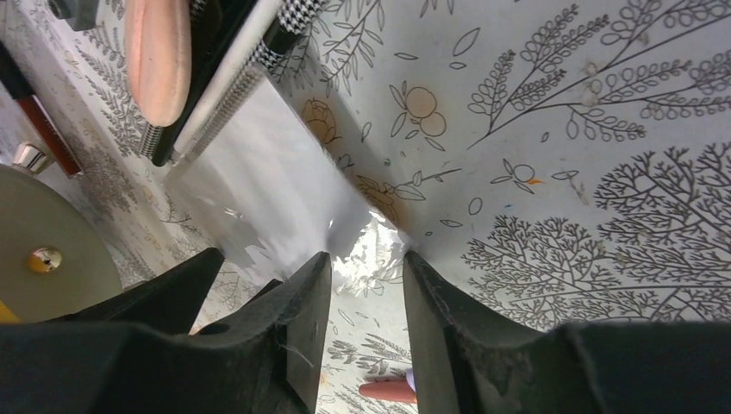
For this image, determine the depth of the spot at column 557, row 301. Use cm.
12.4 centimeters, roughly.
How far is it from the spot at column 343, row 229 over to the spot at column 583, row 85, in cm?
approx 10.1 centimeters
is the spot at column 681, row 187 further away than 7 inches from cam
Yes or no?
No
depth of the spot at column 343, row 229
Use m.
Somewhere near 0.158 meters.
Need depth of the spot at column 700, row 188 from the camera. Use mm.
It's roughly 86 millimeters from the lens.
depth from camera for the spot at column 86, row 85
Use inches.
Maybe 8.9 inches.
